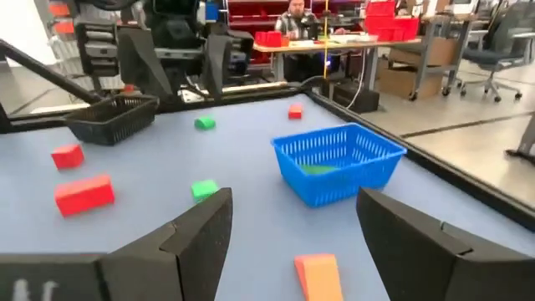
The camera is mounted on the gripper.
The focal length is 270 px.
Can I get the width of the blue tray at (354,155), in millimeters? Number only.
164
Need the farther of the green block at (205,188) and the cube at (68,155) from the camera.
cube
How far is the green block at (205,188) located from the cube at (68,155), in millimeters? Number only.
267
